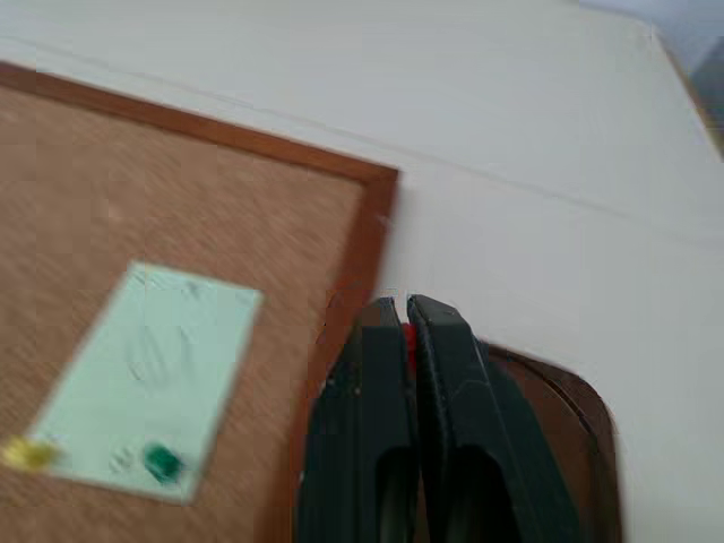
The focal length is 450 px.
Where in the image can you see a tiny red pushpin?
(411, 342)

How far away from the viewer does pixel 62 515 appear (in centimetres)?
11.8

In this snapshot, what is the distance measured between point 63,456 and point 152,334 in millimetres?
44

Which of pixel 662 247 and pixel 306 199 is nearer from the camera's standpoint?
pixel 306 199

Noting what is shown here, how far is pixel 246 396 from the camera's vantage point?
0.483 ft

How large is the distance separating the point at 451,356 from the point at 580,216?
228mm

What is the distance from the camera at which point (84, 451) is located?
5.05 inches

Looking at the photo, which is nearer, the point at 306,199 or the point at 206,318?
the point at 206,318

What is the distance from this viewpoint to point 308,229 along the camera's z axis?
200mm

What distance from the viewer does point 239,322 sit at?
0.16 metres

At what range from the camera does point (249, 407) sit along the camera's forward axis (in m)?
0.14

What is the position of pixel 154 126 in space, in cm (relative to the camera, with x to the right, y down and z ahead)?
(-10.4, -7.5, 22.6)

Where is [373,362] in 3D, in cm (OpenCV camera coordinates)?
(0.3, 1.4, 6.9)

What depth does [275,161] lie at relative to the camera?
0.742 feet

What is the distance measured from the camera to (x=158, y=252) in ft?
0.58

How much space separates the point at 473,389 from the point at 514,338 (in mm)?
140

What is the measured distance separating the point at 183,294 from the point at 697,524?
202 millimetres

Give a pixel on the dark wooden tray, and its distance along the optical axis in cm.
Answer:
(571, 406), 16.5 cm

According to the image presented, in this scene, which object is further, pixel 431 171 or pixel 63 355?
pixel 431 171
